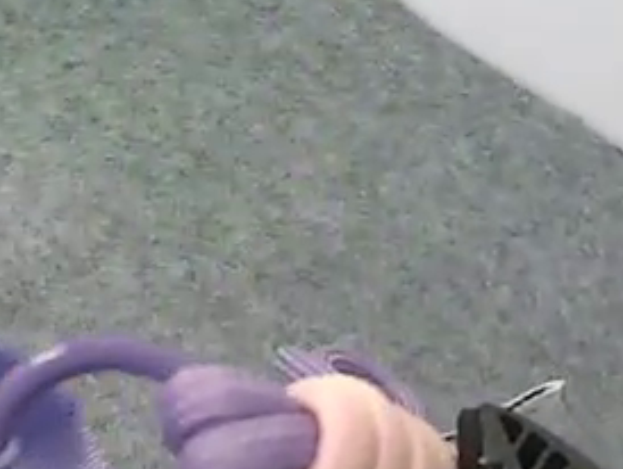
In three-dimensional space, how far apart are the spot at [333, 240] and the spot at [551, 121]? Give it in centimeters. ~11.3 cm
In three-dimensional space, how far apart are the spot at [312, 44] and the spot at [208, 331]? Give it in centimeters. ~14.4 cm
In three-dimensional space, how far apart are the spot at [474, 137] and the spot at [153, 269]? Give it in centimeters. ~13.8 cm
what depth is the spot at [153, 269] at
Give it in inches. ~14.7 in
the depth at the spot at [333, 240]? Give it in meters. ~0.384 m
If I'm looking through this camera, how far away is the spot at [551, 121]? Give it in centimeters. ~42.4 cm
